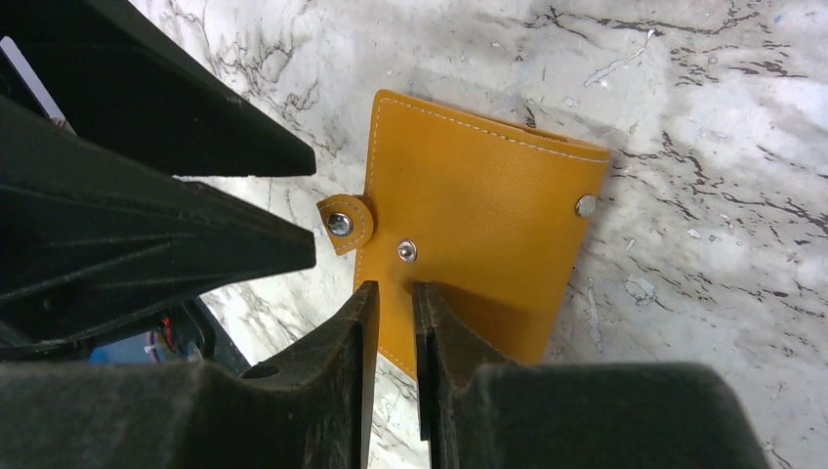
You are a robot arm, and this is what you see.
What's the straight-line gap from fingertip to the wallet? 0.037 metres
